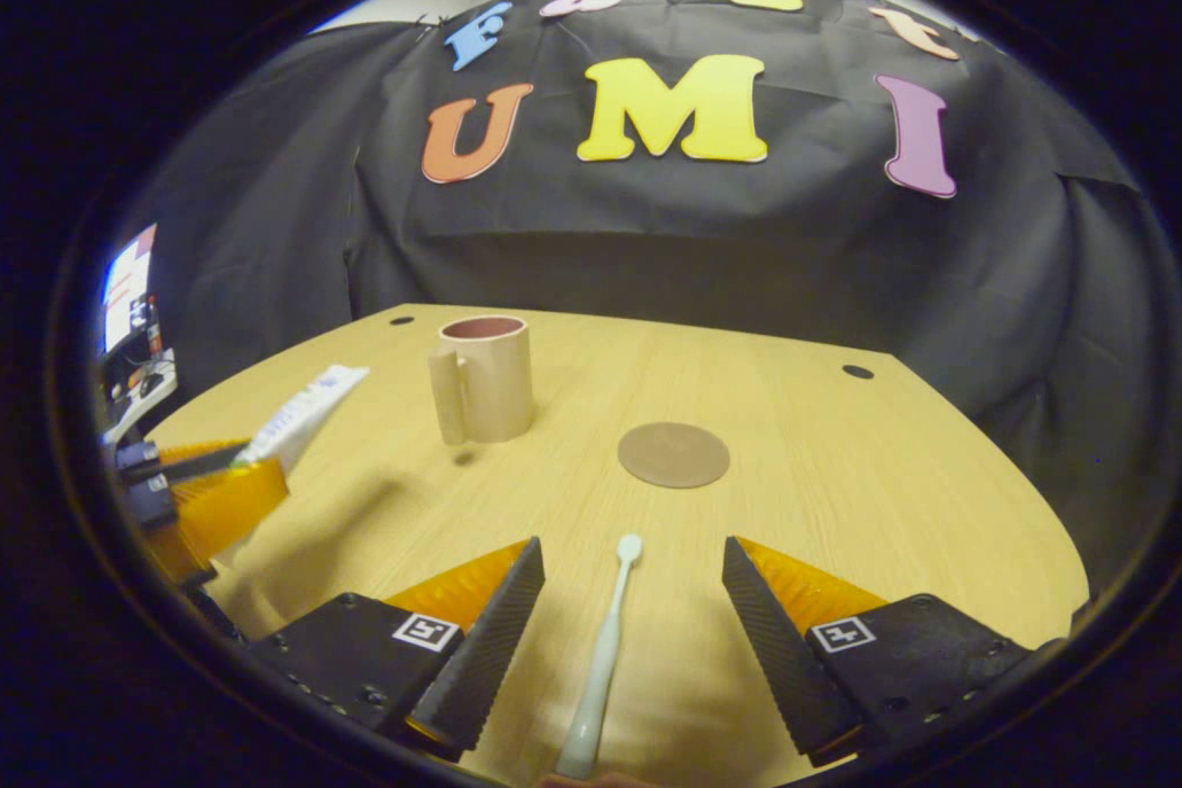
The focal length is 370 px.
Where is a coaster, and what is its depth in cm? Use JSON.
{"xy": [673, 454], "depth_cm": 30.9}
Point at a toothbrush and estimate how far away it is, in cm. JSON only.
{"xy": [602, 662], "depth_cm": 12.4}
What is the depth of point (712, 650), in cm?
13.9
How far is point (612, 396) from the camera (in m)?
0.417
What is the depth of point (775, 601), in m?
0.090
